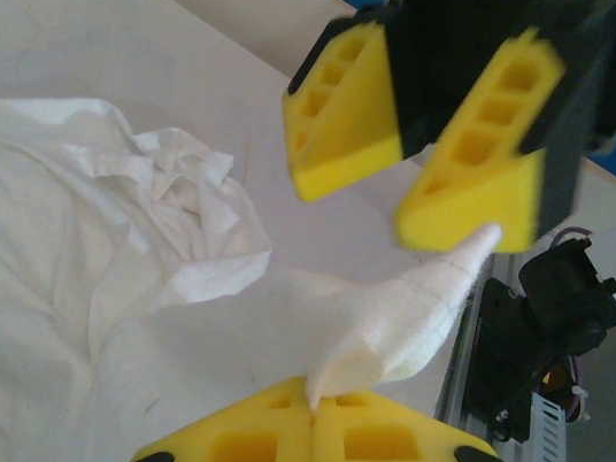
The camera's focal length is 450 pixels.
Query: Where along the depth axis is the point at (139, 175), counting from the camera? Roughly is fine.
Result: Approximately 42 cm.
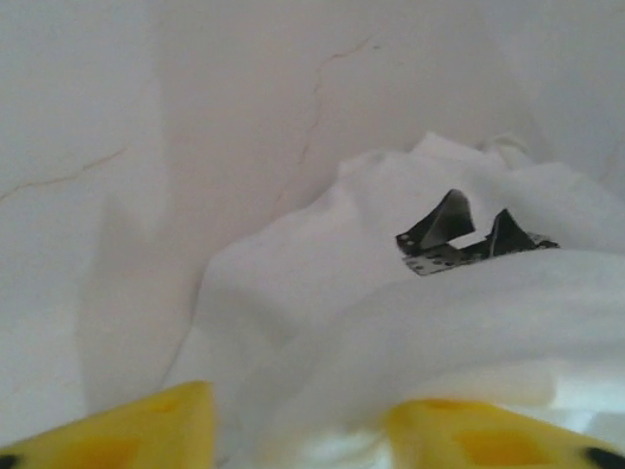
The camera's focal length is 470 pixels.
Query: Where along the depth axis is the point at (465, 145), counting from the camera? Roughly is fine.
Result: Approximately 39 cm.
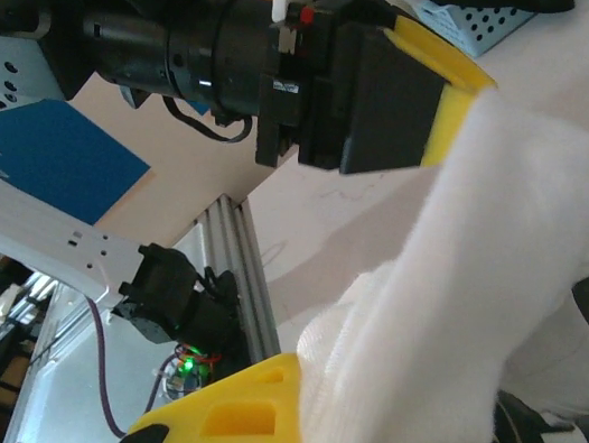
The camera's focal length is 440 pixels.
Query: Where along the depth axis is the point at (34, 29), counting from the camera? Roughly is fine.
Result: Approximately 21 cm.
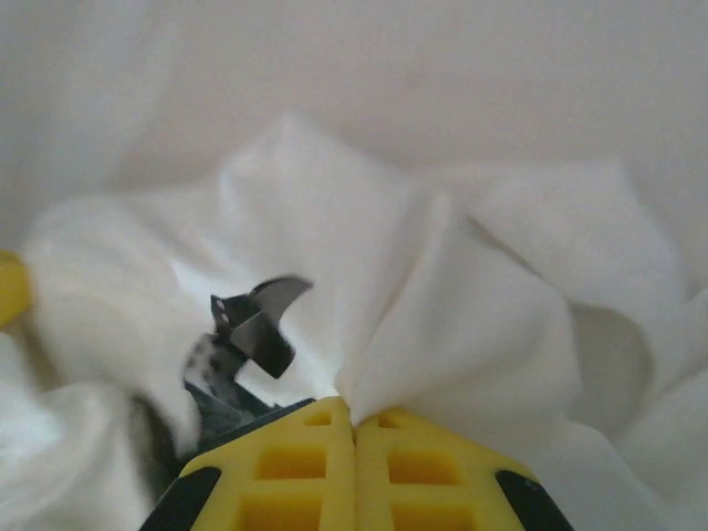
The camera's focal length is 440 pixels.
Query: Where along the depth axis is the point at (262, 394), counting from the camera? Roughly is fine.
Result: Approximately 14 cm.
